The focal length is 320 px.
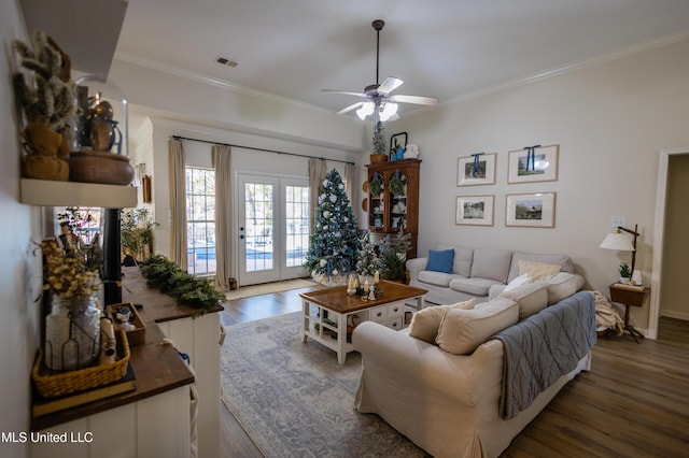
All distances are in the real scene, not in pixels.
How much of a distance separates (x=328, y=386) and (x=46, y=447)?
1.99 meters

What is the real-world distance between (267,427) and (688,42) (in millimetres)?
5632

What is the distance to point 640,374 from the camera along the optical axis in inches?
113

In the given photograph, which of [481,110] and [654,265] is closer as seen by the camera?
[654,265]

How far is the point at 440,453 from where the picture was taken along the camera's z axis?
1.85m

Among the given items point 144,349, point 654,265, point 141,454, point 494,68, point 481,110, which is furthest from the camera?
point 481,110

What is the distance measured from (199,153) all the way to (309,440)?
4818mm

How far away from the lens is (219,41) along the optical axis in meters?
3.71

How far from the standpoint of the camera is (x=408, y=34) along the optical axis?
11.7 feet

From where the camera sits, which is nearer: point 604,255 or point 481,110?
point 604,255

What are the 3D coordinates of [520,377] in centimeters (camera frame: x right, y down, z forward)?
(102, 86, 182)

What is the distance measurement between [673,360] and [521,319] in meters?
2.42

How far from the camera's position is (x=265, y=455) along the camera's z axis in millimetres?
1925

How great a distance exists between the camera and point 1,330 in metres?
0.65

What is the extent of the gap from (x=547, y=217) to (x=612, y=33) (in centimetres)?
225

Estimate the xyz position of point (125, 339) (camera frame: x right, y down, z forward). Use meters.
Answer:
(-0.86, 0.44, 1.24)

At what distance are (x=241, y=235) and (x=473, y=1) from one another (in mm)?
4858

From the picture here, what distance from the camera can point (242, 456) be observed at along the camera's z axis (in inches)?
75.8

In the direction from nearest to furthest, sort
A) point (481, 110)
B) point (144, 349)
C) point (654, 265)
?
point (144, 349) < point (654, 265) < point (481, 110)

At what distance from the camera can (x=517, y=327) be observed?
1.94 meters

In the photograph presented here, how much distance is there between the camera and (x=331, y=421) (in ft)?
7.23

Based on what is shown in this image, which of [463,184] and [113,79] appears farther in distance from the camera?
[463,184]

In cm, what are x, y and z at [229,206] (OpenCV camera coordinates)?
(-207, -40, 568)
